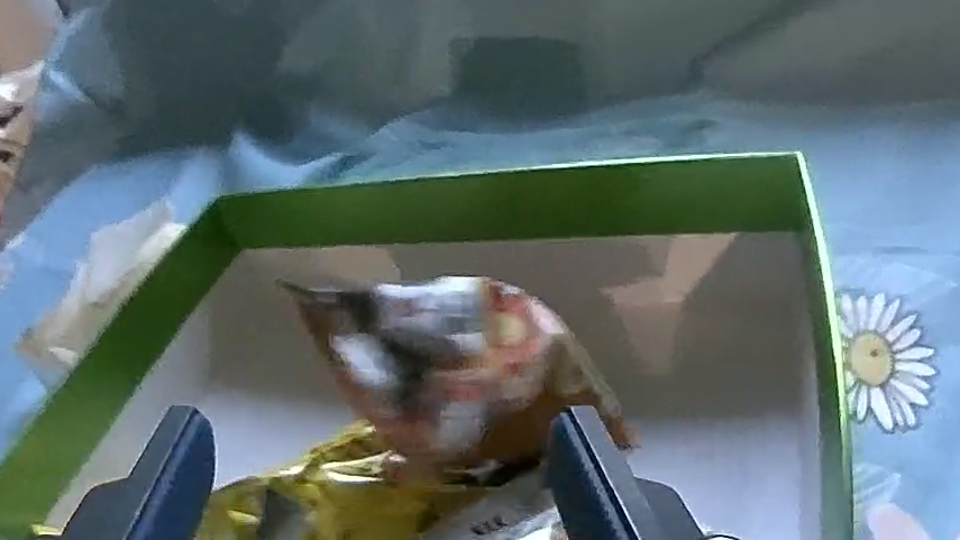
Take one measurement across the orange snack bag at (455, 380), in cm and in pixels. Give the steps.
Physical span ≈ 5.5 cm
Edges: (452, 276), (459, 470)
Span in the image = sqrt((459 - 452)^2 + (470 - 276)^2) = 194 px
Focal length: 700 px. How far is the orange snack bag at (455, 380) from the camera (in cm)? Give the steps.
Distance = focal length * physical span / span in the image = 700 * 5.5 / 194 = 19.8 cm
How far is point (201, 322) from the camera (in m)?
0.326
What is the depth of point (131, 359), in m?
0.286
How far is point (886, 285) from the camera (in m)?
0.234
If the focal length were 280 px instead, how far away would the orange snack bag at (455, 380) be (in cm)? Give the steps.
Distance = focal length * physical span / span in the image = 280 * 5.5 / 194 = 7.9 cm
